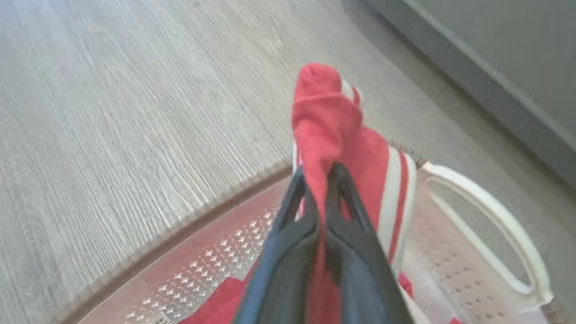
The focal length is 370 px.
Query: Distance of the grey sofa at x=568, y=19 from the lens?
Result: 24.0 centimeters
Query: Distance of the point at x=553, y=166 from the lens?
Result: 34.5 centimeters
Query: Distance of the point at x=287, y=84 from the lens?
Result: 46.7 centimeters
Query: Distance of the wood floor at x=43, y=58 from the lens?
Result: 48.2 centimeters
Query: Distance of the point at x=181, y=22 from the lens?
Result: 50.6 centimeters
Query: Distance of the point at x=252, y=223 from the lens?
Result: 28.0 centimeters
